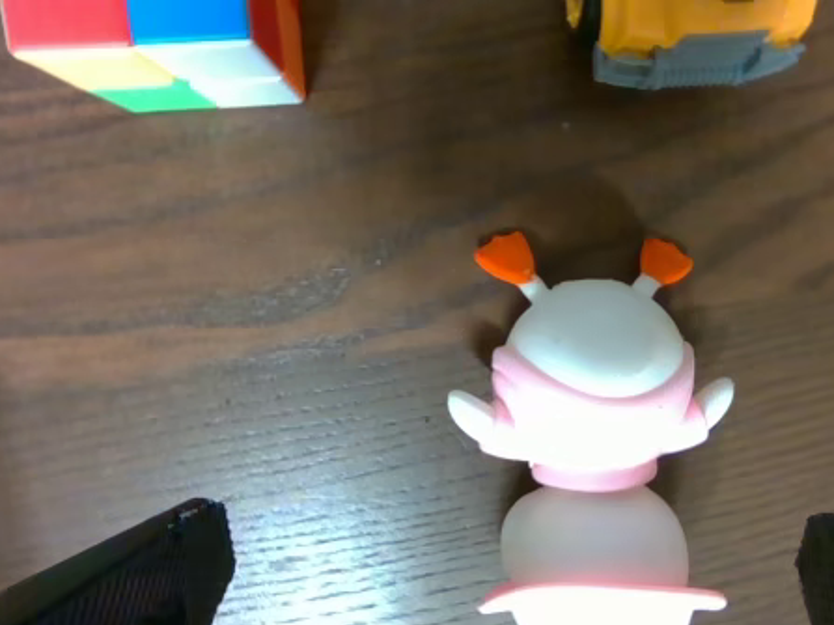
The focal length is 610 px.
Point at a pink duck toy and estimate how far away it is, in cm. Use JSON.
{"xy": [596, 409], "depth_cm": 14.7}
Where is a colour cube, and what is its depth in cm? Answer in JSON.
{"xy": [161, 55], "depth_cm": 13.1}
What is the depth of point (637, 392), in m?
0.147
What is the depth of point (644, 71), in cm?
15.9
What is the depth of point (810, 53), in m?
0.186
